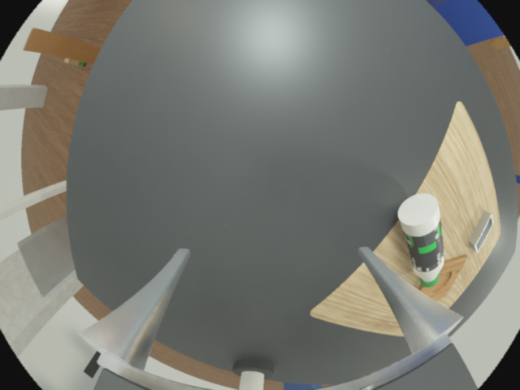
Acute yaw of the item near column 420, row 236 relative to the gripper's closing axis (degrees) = 51
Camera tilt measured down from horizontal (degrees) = 73
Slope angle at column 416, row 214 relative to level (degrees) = 90
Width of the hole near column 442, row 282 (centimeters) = 5
